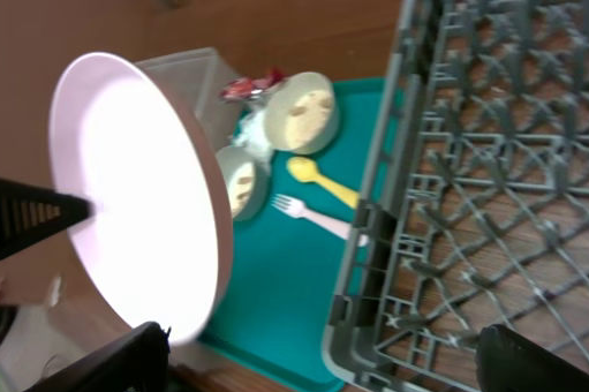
**Question:** How far should you strafe to line up with the grey rack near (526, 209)? Reply in plain English.
**Answer:** 19.7 cm right, more or less.

**Question:** For alignment with the teal tray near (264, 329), what lateral step should the arm take? Reply in plain English.
**Answer:** 8.0 cm left, more or less.

**Question:** How far is the grey rack from me, looking through this camera? Reply in plain English.
**Answer:** The camera is 36.2 cm from the grey rack.

**Question:** At what distance from the camera does the teal tray appear? Reply in plain English.
**Answer:** That's 50.9 cm.

